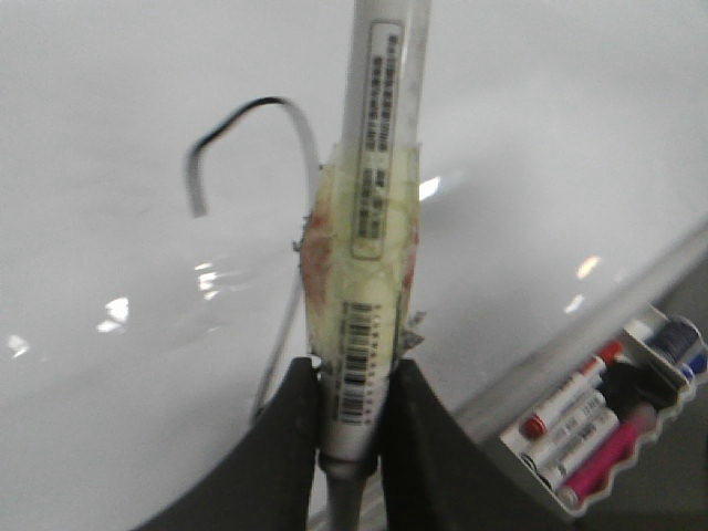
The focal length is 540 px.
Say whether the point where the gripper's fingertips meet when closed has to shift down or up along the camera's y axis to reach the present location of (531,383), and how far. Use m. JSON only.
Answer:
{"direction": "down", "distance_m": 0.034}

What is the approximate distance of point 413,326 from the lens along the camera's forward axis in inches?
8.65

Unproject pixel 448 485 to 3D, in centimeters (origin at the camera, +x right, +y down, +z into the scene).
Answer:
(1.2, 3.1, 7.0)

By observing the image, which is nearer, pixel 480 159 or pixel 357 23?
pixel 357 23

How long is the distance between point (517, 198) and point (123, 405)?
19.7cm

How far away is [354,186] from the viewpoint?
0.087 m

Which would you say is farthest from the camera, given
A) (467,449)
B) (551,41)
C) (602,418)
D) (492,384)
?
(602,418)

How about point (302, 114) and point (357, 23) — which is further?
point (302, 114)

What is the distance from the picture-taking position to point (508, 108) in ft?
0.903

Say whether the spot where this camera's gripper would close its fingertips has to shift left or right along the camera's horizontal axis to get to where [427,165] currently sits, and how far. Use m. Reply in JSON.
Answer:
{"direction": "right", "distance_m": 0.032}

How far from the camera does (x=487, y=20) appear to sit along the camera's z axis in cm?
27.6

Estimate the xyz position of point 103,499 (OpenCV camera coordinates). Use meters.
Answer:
(-0.068, 0.070, 0.150)

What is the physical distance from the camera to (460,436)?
0.084 m

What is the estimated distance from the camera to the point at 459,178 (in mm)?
248

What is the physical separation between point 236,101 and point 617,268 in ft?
0.780

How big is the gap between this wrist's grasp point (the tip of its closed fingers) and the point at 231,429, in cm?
7.3

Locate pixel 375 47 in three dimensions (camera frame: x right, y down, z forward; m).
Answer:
(0.003, -0.030, 0.083)

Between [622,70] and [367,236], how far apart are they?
0.324m

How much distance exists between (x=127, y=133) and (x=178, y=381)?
0.076m

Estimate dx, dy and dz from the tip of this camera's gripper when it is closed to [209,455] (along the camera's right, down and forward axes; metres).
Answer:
(-0.044, 0.032, 0.052)

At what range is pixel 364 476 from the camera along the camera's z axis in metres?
0.100

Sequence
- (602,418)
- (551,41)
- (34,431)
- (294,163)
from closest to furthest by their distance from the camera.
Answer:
(34,431), (294,163), (551,41), (602,418)

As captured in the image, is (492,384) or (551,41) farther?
(551,41)

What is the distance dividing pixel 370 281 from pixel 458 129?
0.584 feet

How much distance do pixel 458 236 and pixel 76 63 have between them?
159mm

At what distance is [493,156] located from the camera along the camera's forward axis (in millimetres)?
264

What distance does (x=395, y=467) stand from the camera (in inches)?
3.62
